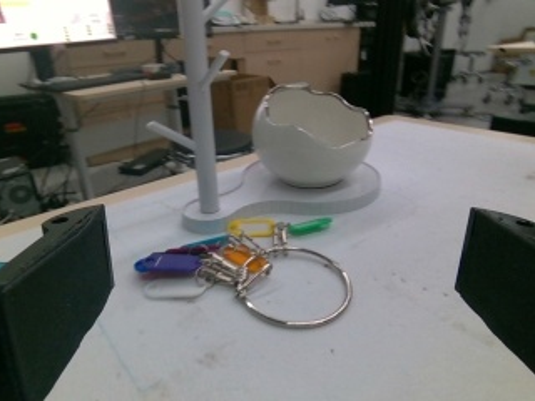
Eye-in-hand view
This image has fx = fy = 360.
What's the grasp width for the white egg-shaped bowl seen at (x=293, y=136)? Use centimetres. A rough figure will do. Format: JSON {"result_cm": 12}
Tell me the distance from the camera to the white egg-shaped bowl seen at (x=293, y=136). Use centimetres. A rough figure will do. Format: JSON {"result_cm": 37}
